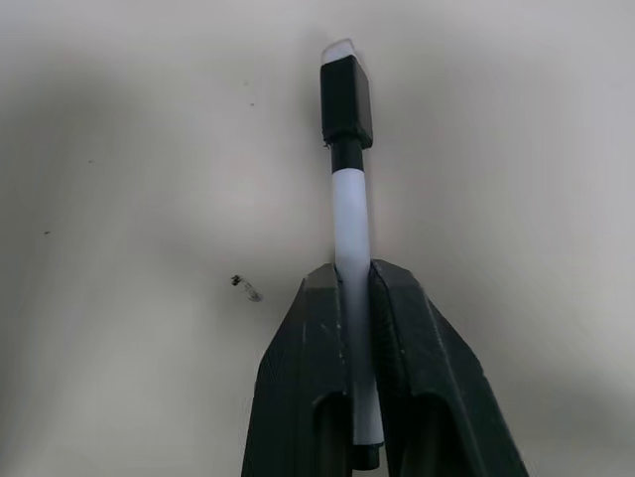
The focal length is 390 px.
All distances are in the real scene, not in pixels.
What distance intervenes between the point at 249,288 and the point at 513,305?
0.071 m

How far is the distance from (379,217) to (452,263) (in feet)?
0.078

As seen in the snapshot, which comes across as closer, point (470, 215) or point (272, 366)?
point (272, 366)

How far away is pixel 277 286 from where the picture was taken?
108 mm

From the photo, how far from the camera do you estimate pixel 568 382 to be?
0.096 m

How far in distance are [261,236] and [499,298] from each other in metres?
0.067

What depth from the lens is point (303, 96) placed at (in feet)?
0.411

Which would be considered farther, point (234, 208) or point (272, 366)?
point (234, 208)

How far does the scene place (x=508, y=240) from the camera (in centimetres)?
10.8

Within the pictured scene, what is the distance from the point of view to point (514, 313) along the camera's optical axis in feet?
0.333

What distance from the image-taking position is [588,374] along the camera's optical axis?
9.6 cm

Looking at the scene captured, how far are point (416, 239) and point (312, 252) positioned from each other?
2.9 centimetres

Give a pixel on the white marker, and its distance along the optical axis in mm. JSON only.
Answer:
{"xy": [349, 204], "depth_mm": 99}

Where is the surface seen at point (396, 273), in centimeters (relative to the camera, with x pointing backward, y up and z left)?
(-8.3, -0.7, -1.7)

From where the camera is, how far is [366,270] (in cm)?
9.4

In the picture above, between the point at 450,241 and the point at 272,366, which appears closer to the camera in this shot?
the point at 272,366

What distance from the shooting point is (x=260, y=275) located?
0.110 metres

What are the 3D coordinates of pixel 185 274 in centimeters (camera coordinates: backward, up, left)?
(-11.2, -1.0, 3.8)
